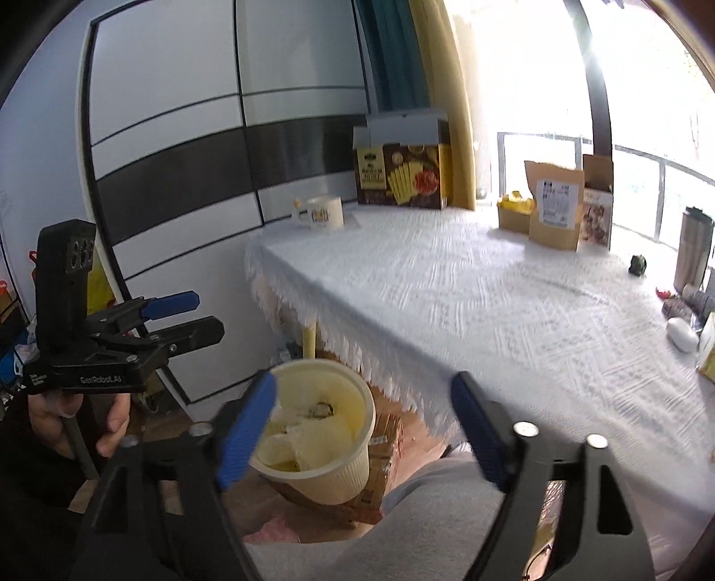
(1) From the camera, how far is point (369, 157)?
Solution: Roughly 86.1 centimeters.
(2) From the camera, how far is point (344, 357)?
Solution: Roughly 44.7 centimeters.
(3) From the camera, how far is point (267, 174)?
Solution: Roughly 85.1 centimeters.
